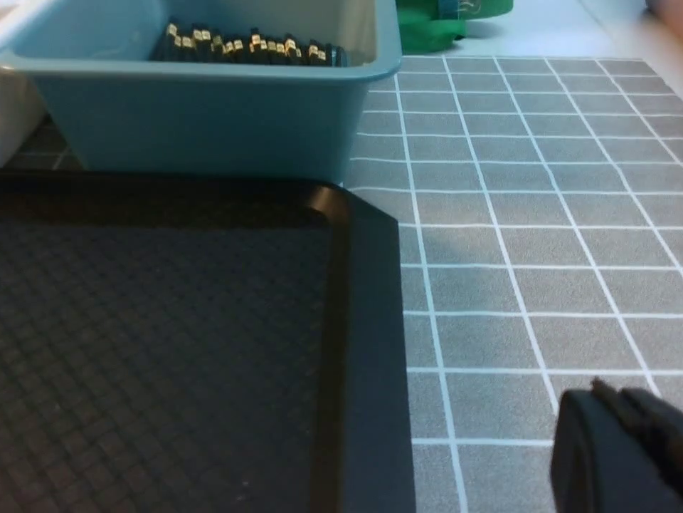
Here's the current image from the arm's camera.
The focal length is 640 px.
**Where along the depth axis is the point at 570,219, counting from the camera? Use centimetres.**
roughly 42.3 centimetres

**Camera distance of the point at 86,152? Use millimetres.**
roughly 418 millimetres

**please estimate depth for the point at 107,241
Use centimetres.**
roughly 38.3 centimetres

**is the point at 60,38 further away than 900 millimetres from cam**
no

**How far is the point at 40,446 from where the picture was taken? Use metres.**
roughly 0.270 metres

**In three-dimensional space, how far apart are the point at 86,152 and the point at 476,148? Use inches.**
roughly 10.9 inches

